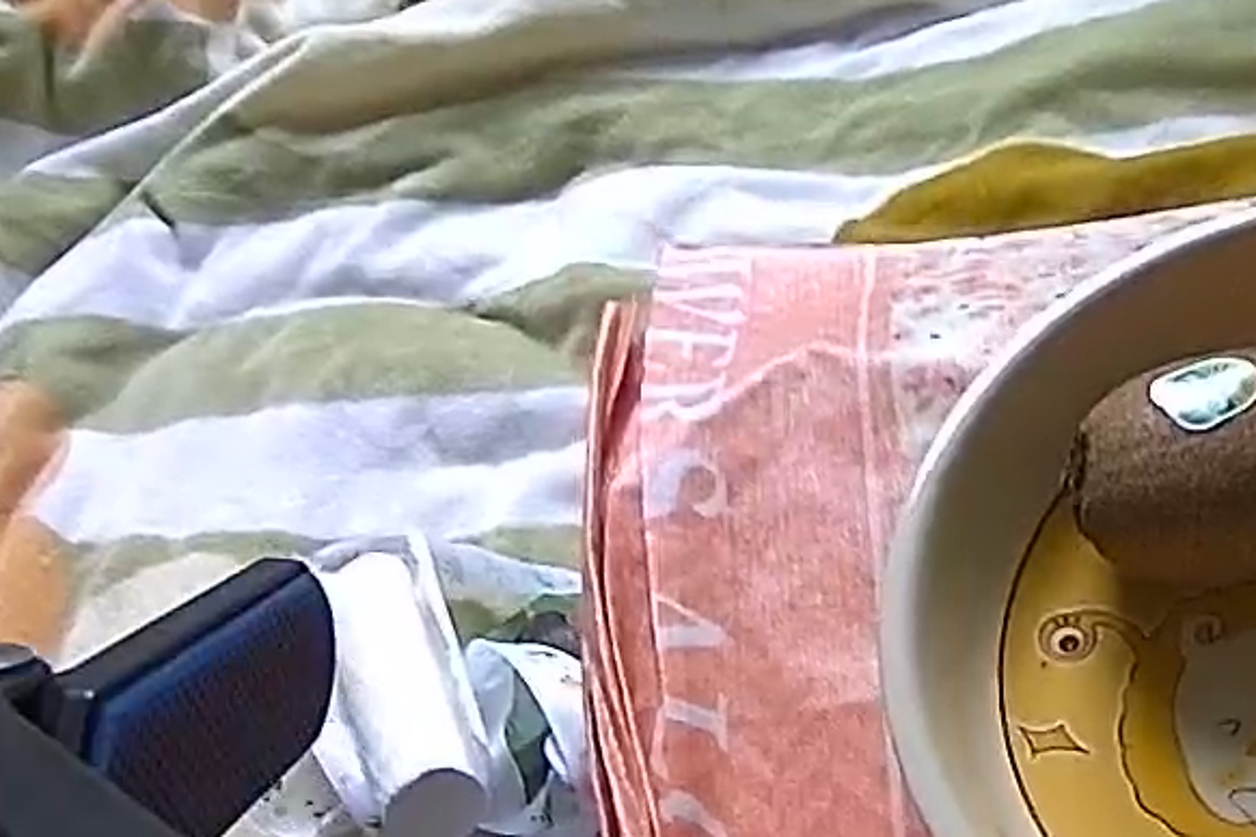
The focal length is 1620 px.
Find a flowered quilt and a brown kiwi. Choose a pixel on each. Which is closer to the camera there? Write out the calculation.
Flowered quilt: pixel (128, 175), depth ≈ 85.6 cm
Brown kiwi: pixel (1218, 467), depth ≈ 29.4 cm
Depths: 29.4 < 85.6
Answer: brown kiwi
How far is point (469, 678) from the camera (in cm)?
54.9
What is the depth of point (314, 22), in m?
0.89
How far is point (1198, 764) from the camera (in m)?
0.29
